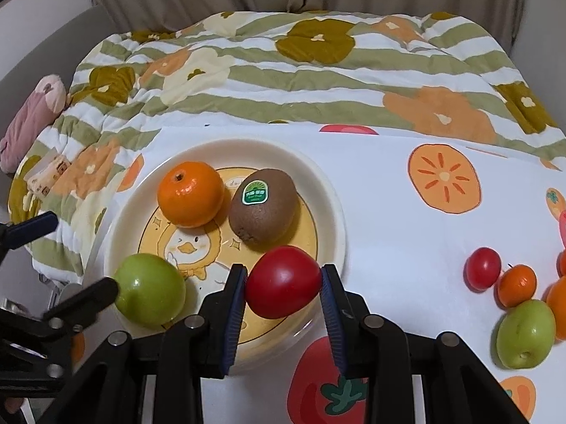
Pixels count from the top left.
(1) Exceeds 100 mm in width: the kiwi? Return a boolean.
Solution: False
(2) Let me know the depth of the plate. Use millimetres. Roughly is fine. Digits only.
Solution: 206
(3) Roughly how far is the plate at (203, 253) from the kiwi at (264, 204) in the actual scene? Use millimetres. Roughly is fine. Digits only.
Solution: 73
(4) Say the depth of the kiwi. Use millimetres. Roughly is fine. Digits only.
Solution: 176
